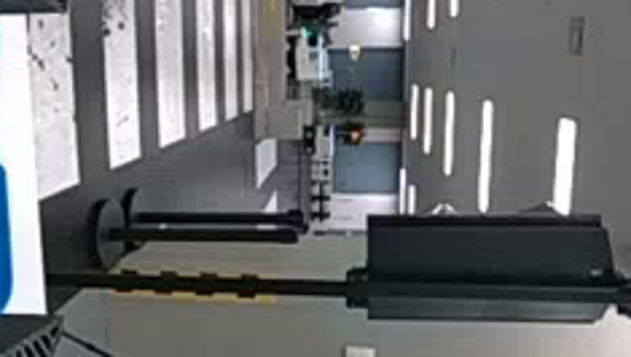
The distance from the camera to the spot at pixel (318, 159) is 1040 centimeters.
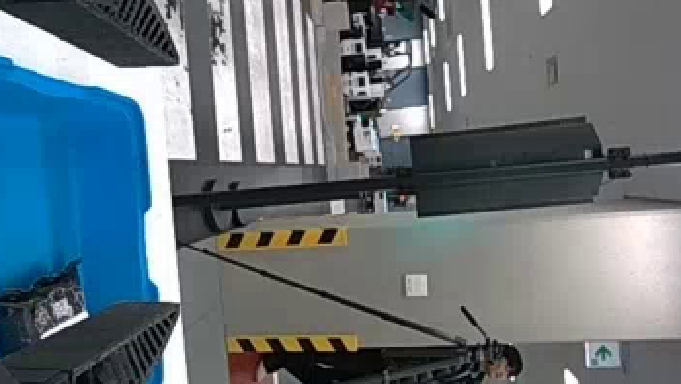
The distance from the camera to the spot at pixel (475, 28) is 738 centimeters.
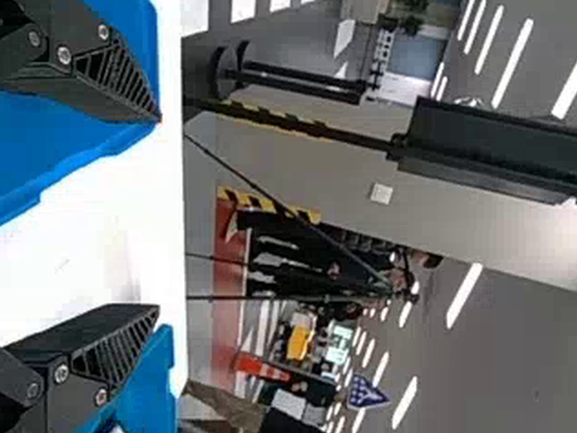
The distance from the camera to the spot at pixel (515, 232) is 246 centimeters.
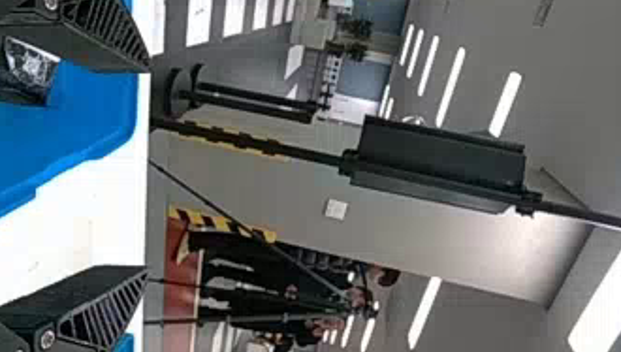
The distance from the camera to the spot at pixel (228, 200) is 279 centimeters.
